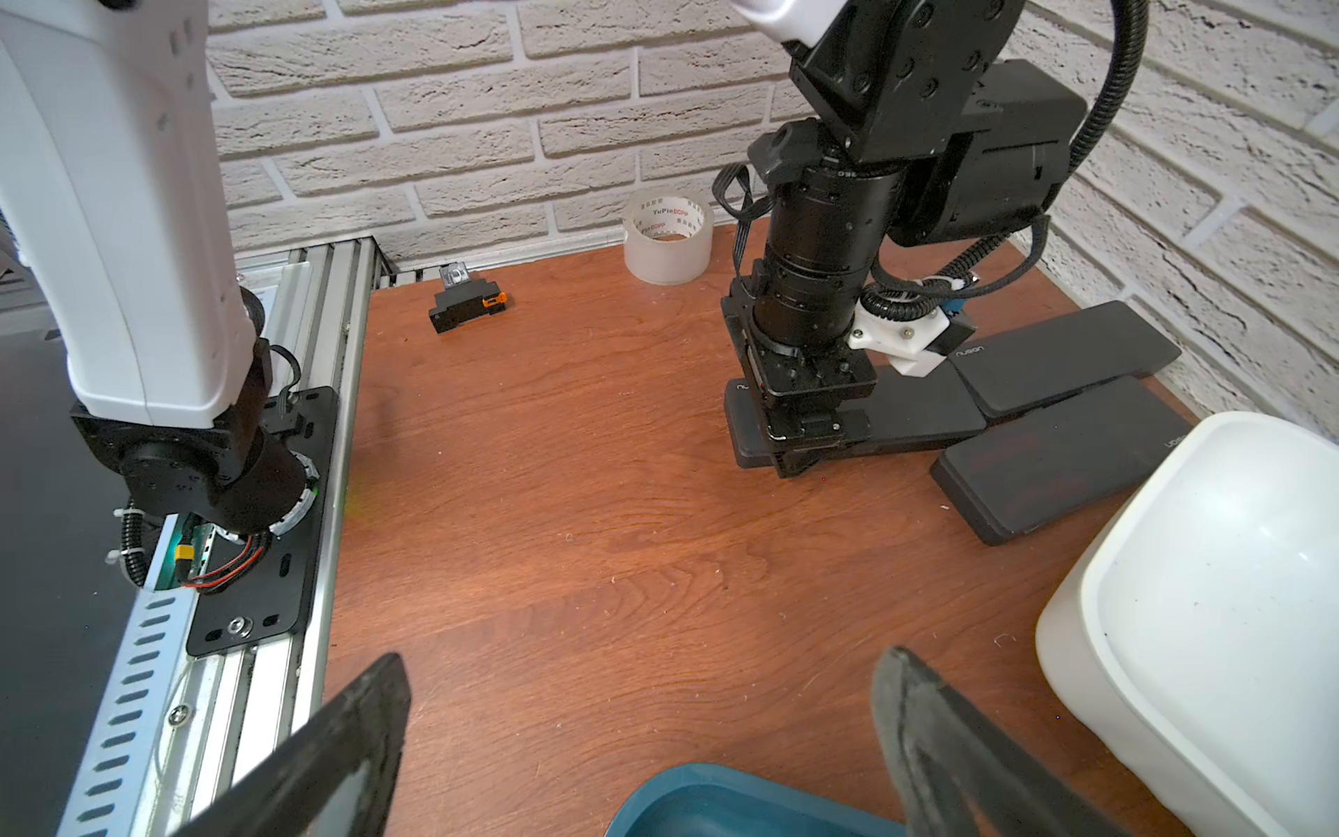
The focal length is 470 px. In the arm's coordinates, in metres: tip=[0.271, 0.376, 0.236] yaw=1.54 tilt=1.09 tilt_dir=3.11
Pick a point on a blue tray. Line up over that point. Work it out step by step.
Blue tray: at (755, 800)
Spot straight below the gripper: (644, 742)
Offset right in the image ≈ 0.050 m
Offset up in the image ≈ -0.022 m
Image right, in the arm's axes = (cos(yaw), sin(yaw)) = (cos(1.54), sin(1.54)) = (0.031, 1.000)
Image up, in the arm's axes = (-sin(yaw), cos(yaw)) = (-1.000, 0.031)
Move = offset right × image right + offset up × image up = 0.050 × (0.031, 1.000) + (-0.022) × (-1.000, 0.031) = (0.024, 0.049) m
Target = tip + move = (0.271, 0.376) + (0.024, 0.049) = (0.295, 0.425) m
Distance to move = √(0.024² + 0.049²) = 0.055 m
Lined up to begin with (within 0.02 m)? 0.055 ≥ 0.02, so no
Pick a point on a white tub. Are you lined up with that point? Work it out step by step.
White tub: at (1188, 629)
Spot straight below the gripper: (644, 742)
Offset right in the image ≈ 0.350 m
Offset up in the image ≈ 0.060 m
Image right, in the arm's axes = (cos(yaw), sin(yaw)) = (cos(1.54), sin(1.54)) = (0.031, 1.000)
Image up, in the arm's axes = (-sin(yaw), cos(yaw)) = (-1.000, 0.031)
Move = offset right × image right + offset up × image up = 0.350 × (0.031, 1.000) + 0.060 × (-1.000, 0.031) = (-0.049, 0.352) m
Target = tip + move = (0.271, 0.376) + (-0.049, 0.352) = (0.222, 0.728) m
Distance to move = √((-0.049)² + 0.352²) = 0.355 m
Lined up (within 0.02 m)? 0.355 ≥ 0.02, so no
